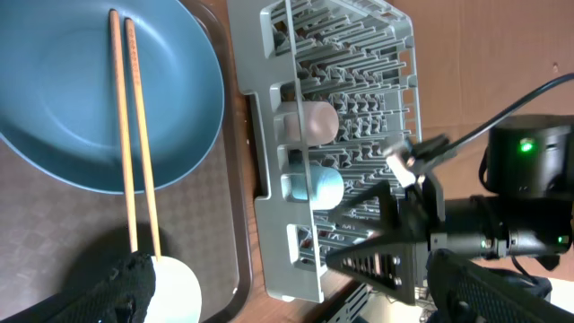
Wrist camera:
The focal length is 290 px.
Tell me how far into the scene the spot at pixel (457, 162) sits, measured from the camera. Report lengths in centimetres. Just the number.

82.5

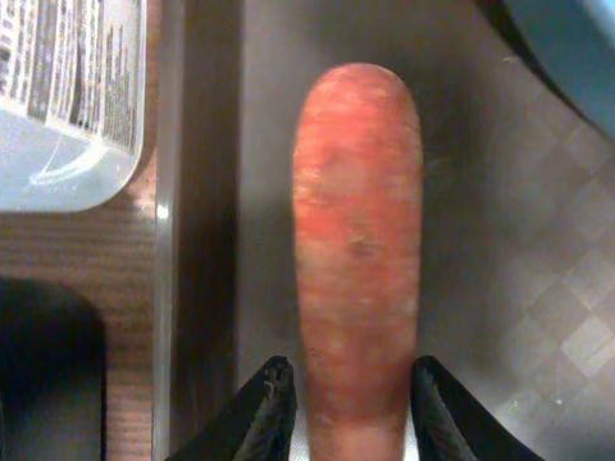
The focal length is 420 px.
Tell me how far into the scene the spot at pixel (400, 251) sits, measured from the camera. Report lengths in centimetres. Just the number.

8.2

